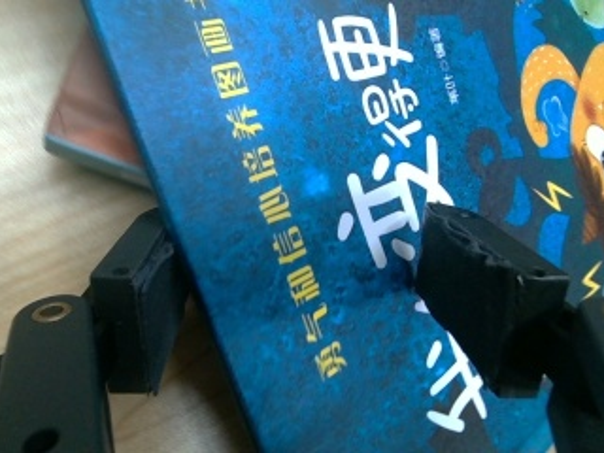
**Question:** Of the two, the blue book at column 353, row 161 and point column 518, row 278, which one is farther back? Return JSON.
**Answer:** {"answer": "blue book at column 353, row 161"}

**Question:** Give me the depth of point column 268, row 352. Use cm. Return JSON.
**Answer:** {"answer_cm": 7.9}

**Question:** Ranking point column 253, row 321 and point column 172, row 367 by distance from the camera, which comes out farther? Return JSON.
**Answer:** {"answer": "point column 172, row 367"}

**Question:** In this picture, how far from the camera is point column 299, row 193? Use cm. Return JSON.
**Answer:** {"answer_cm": 8.5}

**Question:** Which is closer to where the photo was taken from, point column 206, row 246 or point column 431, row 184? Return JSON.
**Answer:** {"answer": "point column 206, row 246"}

